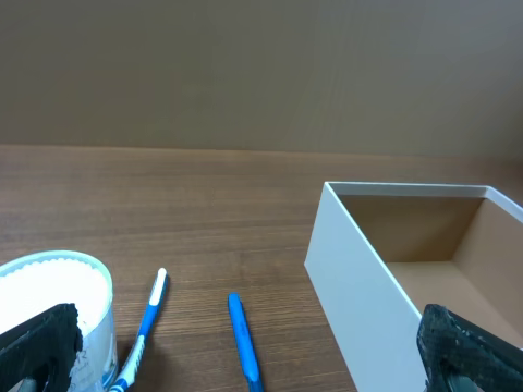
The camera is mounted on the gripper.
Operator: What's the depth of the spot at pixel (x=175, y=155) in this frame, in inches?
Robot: Looks like 22.9 in.
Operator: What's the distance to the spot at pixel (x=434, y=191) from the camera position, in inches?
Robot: That's 14.3 in.
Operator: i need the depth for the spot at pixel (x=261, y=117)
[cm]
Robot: I'd estimate 61.0 cm.
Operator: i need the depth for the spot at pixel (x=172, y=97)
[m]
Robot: Its depth is about 0.561 m.
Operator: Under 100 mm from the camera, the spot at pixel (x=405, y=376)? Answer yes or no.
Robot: no
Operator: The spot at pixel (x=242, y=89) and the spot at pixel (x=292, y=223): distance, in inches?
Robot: 10.0 in or so.
